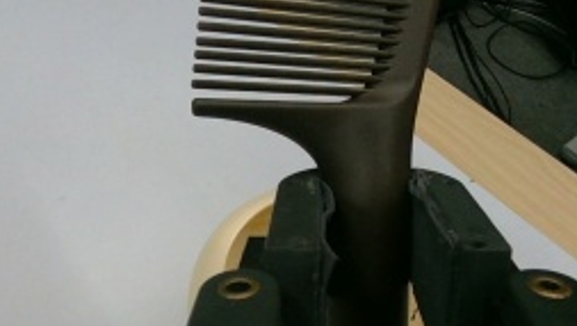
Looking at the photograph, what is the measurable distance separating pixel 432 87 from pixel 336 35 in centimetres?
38.1

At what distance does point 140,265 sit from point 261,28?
23.1 cm

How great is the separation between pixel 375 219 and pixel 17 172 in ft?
1.00

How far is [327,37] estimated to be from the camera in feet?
0.29

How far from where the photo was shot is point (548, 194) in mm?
368

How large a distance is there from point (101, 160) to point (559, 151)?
4.126ft

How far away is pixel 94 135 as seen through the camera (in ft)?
1.16

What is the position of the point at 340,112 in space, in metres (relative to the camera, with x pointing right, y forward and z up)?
(0.009, 0.084, 0.008)

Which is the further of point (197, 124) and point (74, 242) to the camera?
point (197, 124)

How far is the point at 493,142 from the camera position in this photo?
0.40 m

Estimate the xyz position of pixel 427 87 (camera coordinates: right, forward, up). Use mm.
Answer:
(127, 444, 68)

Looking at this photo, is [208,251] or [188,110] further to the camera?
[188,110]

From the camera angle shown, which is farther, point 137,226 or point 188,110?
point 188,110

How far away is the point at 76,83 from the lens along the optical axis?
1.264 ft

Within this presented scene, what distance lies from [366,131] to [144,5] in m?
0.42

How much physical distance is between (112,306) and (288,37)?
229mm

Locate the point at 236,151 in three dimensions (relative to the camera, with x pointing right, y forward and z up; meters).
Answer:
(-0.036, 0.351, 0.008)

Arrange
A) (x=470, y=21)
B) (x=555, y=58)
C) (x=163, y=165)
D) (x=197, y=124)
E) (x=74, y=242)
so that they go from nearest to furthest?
(x=74, y=242), (x=163, y=165), (x=197, y=124), (x=555, y=58), (x=470, y=21)

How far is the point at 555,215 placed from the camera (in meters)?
0.35

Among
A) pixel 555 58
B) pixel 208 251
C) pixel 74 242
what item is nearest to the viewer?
pixel 208 251

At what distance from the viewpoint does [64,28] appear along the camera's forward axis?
428 mm

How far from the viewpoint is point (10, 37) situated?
1.361 feet

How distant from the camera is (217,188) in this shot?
32.9cm
